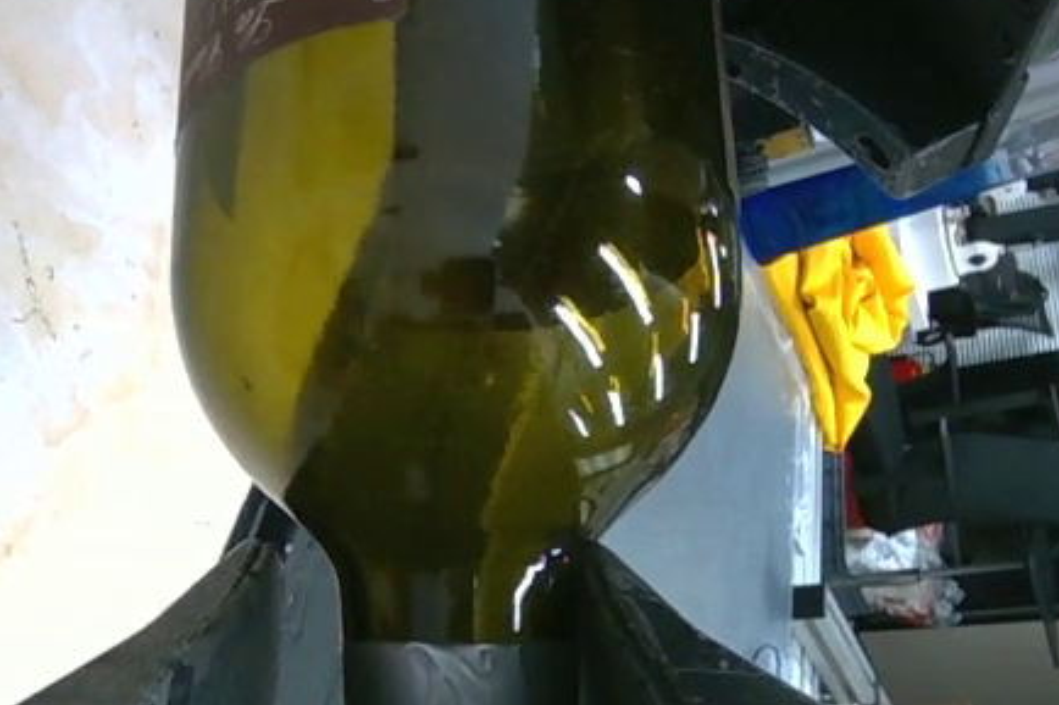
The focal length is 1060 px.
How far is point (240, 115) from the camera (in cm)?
11.8
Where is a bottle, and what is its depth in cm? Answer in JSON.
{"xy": [459, 267], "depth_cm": 11.1}
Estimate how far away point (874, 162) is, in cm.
18.1
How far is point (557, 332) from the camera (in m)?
0.112
